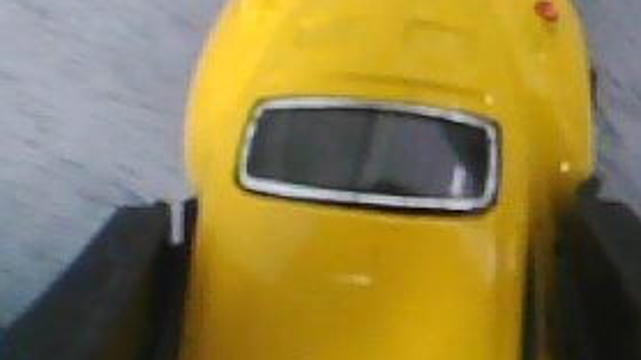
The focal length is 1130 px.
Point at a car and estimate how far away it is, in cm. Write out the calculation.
Location: (390, 105)
Endpoints: (191, 275), (551, 288)
Apparent span = √((551 - 191)² + (288 - 275)²) = 360 px
Actual span ≈ 3.8 cm
Distance from the camera = focal length × actual span / apparent span = 1130 × 3.8 / 360 = 11.9 cm
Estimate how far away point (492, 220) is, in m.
0.110
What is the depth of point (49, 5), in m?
0.279
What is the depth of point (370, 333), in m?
0.106
